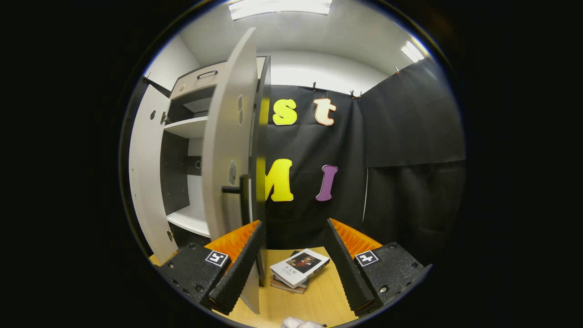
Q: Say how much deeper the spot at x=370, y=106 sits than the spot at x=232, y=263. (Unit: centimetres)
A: 70.9cm
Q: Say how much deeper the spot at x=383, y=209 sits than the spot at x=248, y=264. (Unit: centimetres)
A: 68.2cm
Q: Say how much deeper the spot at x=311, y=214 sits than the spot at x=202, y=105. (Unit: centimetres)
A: 42.3cm
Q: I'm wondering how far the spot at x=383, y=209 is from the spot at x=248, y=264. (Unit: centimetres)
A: 98.0cm
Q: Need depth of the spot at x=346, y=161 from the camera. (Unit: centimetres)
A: 92.4cm
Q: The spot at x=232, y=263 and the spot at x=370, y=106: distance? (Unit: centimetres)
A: 116.9cm
